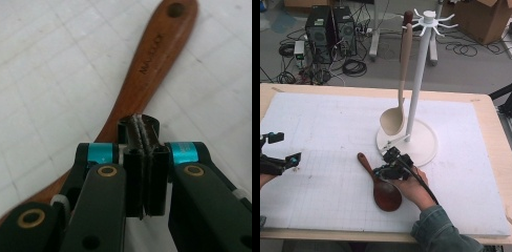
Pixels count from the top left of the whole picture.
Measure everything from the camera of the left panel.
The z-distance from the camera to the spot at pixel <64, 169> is 0.12 m.
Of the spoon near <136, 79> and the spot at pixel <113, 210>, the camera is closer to the spot at pixel <113, 210>.
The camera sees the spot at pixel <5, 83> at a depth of 0.14 m.
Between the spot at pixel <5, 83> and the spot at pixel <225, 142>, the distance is 0.13 m.
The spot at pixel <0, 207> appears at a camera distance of 0.12 m.
